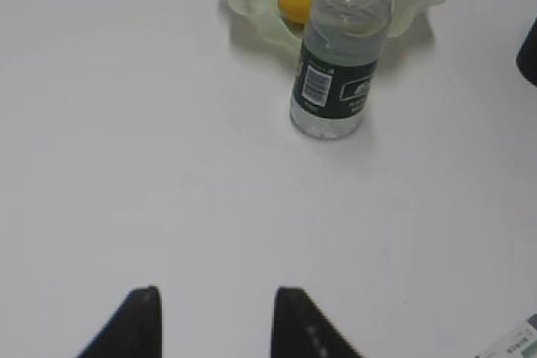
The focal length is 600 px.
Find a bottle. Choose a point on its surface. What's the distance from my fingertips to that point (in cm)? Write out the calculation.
Where the fingertips would meet: pixel (216, 346), depth: about 12.0 cm
Bottle: pixel (346, 27), depth: about 41.1 cm
Ahead = object depth - fingertip depth = 41.1 - 12.0 = 29.1 cm
Right of the fingertips: about 9.6 cm
Down from the fingertips: about -13.3 cm
Distance = sqrt(ahead^2 + right^2 + down^2) = sqrt(29.1^2 + 9.6^2 + (-13.3)^2) = 33.4 cm
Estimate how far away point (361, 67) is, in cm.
43.1
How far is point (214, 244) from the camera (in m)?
0.417
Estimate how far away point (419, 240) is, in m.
0.424
